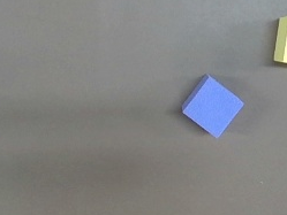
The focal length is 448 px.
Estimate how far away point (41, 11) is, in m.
0.650
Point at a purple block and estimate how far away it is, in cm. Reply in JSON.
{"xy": [212, 106], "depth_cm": 59.5}
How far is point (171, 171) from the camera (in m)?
0.668
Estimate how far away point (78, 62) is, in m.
0.656
